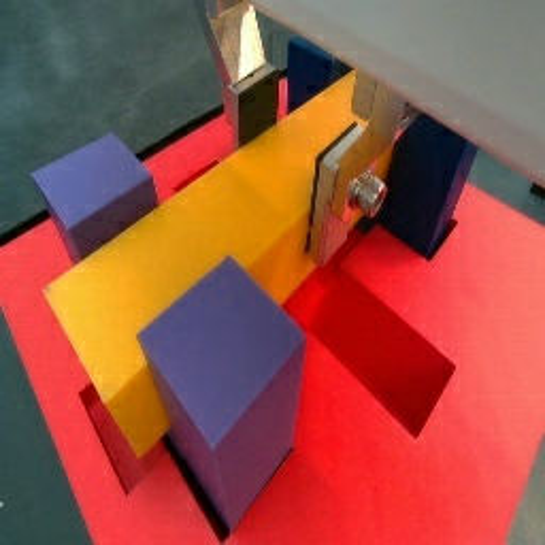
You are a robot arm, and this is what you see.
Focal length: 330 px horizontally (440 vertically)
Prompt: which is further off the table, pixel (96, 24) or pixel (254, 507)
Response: Pixel (96, 24).

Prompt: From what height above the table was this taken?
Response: 123 millimetres.

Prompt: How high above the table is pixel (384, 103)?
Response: 78 millimetres.

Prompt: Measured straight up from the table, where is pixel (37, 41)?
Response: 21 millimetres.

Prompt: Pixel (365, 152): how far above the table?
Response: 63 millimetres.

